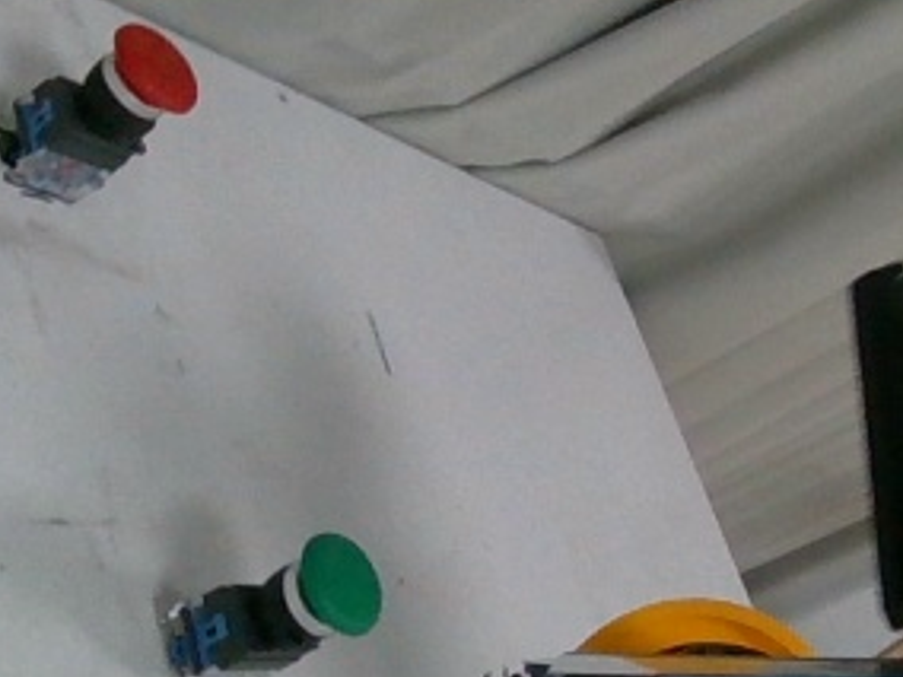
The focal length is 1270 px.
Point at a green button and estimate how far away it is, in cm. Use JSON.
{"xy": [338, 576], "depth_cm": 43.6}
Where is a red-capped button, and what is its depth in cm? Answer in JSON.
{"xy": [154, 68], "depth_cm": 47.2}
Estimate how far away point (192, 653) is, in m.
0.443
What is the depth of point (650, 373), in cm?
104.4
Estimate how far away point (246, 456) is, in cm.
53.7
